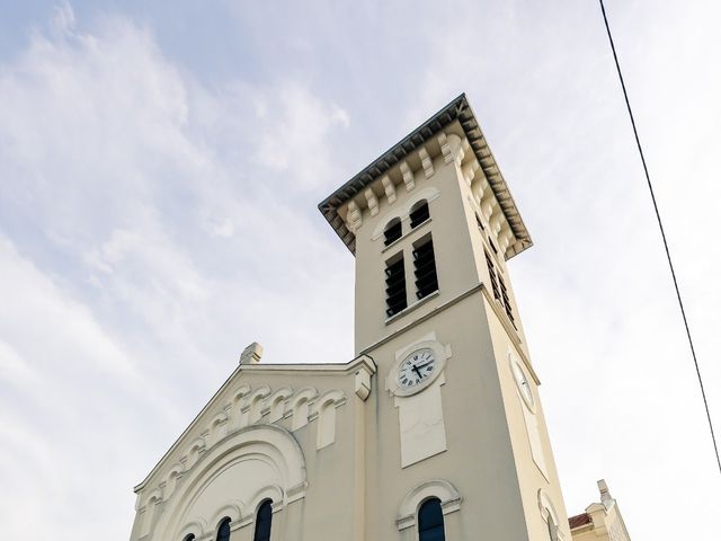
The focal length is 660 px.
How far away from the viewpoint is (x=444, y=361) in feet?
49.4

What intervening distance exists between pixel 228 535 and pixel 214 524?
61 centimetres

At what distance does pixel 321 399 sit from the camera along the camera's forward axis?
1592cm

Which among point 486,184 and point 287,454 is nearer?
point 287,454

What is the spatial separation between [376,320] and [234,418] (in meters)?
4.73

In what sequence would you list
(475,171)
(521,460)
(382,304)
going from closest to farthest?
1. (521,460)
2. (382,304)
3. (475,171)

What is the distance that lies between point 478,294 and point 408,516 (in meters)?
5.68

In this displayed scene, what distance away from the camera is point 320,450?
1485 cm

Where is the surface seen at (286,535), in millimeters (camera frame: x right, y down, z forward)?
(-1550, 5573, 13828)

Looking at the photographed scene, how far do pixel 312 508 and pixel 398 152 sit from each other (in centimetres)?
1281

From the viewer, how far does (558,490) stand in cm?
1518

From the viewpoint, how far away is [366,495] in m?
13.7

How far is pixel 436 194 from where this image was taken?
20938 millimetres

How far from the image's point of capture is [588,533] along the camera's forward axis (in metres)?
19.1

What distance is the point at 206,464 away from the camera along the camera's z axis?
17.5 metres

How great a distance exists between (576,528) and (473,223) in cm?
952

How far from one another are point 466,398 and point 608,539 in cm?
835

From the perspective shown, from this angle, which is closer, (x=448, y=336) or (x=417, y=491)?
(x=417, y=491)

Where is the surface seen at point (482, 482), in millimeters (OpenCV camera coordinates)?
(2273, 3949, 12242)

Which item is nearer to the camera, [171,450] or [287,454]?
[287,454]

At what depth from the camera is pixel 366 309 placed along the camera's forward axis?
19.0m

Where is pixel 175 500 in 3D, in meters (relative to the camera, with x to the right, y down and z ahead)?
(-4.96, 6.17, 17.62)

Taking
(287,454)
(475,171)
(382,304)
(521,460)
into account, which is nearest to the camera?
(521,460)
